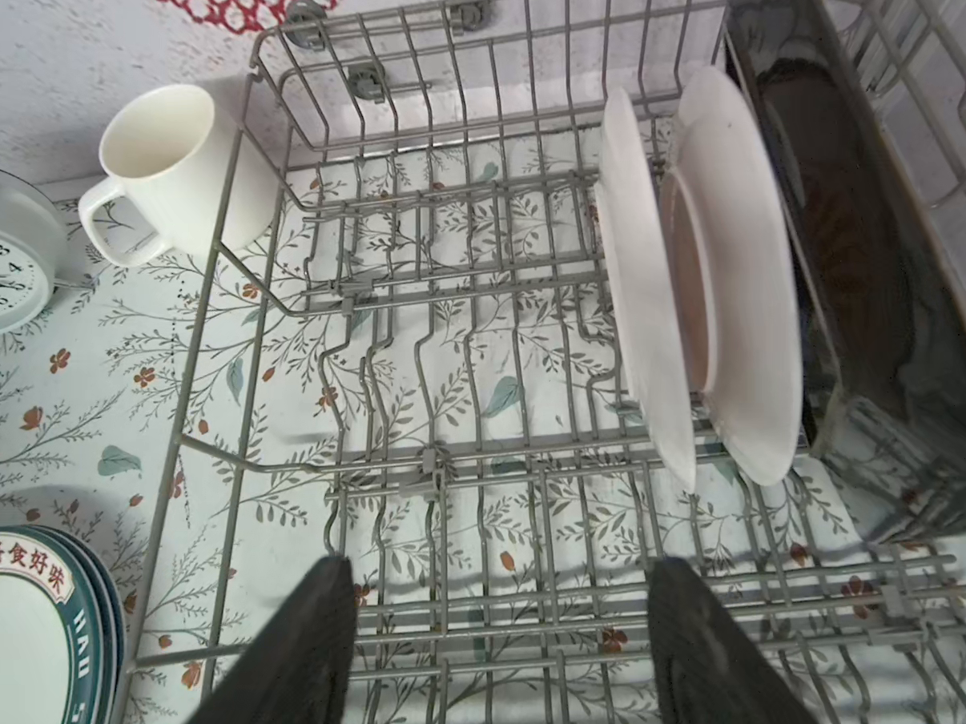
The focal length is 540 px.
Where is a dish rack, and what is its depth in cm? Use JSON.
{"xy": [436, 108], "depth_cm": 45.2}
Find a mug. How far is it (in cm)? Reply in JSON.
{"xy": [168, 138], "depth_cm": 38.6}
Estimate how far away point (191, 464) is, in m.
0.35
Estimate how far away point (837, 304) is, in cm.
15.3
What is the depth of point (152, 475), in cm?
34.9
